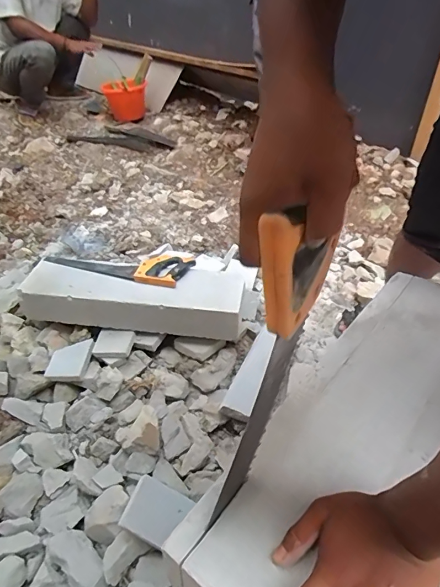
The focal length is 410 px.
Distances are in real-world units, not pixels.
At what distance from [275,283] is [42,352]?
0.977m

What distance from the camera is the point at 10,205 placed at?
1726 millimetres

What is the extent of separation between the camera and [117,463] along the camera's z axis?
2.985ft

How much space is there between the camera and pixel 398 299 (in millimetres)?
687

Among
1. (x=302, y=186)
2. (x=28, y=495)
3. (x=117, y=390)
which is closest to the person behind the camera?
(x=302, y=186)

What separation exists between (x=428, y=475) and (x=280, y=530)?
0.164 meters

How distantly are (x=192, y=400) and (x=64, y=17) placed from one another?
2334 mm

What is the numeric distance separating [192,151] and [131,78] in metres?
0.588

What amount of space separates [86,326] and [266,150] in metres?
0.970

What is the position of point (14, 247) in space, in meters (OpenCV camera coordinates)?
(-0.767, -0.172, 1.509)

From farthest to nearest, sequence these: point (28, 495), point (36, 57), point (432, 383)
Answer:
point (36, 57)
point (28, 495)
point (432, 383)

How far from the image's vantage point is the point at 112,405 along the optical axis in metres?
1.019

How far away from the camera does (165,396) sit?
103.1cm

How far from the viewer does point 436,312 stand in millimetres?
651

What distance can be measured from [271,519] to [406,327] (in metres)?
0.365

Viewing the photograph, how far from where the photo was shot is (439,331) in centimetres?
61.8

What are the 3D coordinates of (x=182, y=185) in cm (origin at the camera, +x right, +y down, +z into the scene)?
(-16.8, -47.6, 182.6)

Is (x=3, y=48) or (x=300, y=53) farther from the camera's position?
(x=3, y=48)

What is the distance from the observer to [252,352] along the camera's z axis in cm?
105.3

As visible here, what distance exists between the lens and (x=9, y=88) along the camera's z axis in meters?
2.134

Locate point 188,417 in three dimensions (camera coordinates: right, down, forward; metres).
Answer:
(-0.078, 0.305, 1.004)

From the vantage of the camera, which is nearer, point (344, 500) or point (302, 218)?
point (302, 218)

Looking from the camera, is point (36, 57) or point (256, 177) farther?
point (36, 57)
